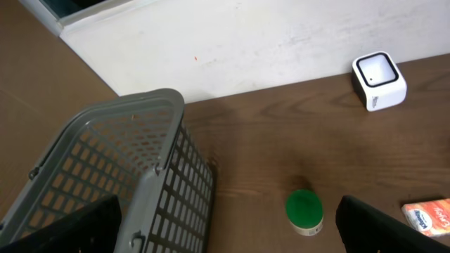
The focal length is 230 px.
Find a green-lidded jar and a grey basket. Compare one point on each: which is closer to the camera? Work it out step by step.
Green-lidded jar: pixel (304, 204), depth ≈ 41.7 cm
Grey basket: pixel (122, 152), depth ≈ 57.8 cm
Compare the depths: 41.7 < 57.8
Closer: green-lidded jar
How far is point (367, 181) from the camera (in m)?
0.476
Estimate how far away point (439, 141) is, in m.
0.473
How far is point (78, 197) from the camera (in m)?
0.480
